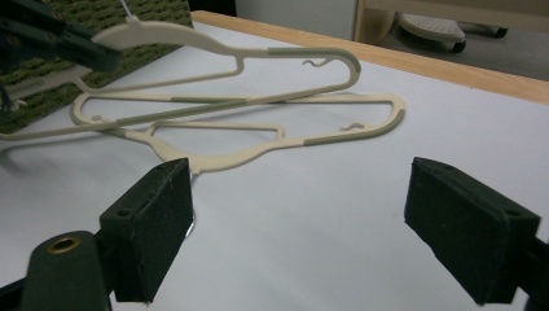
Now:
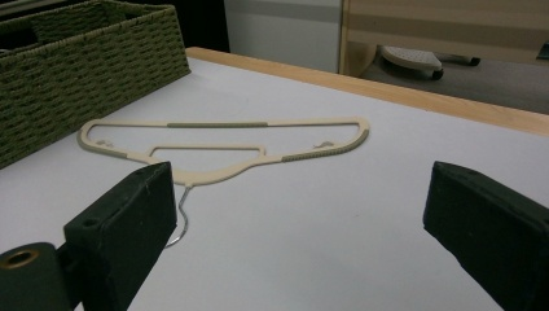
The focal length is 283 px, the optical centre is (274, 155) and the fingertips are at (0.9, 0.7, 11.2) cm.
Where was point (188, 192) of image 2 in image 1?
[195, 179]
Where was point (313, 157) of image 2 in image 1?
[340, 141]
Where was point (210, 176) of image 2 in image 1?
[220, 162]
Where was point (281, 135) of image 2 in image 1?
[303, 114]
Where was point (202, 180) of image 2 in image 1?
[212, 166]
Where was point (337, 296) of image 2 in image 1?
out of view
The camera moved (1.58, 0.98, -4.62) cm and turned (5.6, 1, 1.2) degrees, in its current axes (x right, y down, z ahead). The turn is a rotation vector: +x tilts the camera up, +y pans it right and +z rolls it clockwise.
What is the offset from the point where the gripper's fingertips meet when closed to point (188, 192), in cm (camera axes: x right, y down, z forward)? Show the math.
Match in image 1: (195, 179)
Lens distortion: small
Without the rotation = (195, 179) rotated by (-5.6, -1, -1.2) degrees = (189, 209)
Parallax in y = 209 - 192 = 17 px
Pixels from centre = 209 - 155 = 54 px
Depth = (focal length * move down - pixels from centre * move ahead) / parallax = (283 * 0.98 - 54 * (-4.62)) / 17 = (277.34 - (-249.48)) / 17 = 526.82 / 17 = 31.0 cm
Right of the camera = (x - centre x) * depth / focal length = (188 - 274) * 31.0 / 283 = -9.4 cm
Down from the camera = (y - centre y) * depth / focal length = (192 - 155) * 31.0 / 283 = 4.1 cm
Offset = (right, down, depth) - fingertips = (-9.4, 4.1, 31.0) - (0.9, 0.7, 11.2) = (-10.3, 3.4, 19.8) cm
If I closed now, would that point be between the fingertips? no
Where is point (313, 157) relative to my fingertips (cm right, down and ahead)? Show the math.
Match in image 1: (340, 141)
Lens distortion: small
Without the rotation = (340, 141) rotated by (-5.6, -1, -1.2) degrees = (335, 167)
Parallax in x = 335 - 313 = 22 px
Pixels from centre = 335 - 274 = 61 px
Depth = (focal length * move right - pixels from centre * move ahead) / parallax = (283 * 1.58 - 61 * (-4.62)) / 22 = (447.14 - (-281.82)) / 22 = 728.96 / 22 = 33.1 cm
Right of the camera ~ 4.7 cm
Down from the camera ~ 0.3 cm
Offset = (right, down, depth) - fingertips = (4.7, 0.3, 33.1) - (0.9, 0.7, 11.2) = (3.8, -0.4, 21.9) cm
If I closed now, would that point be between the fingertips? no
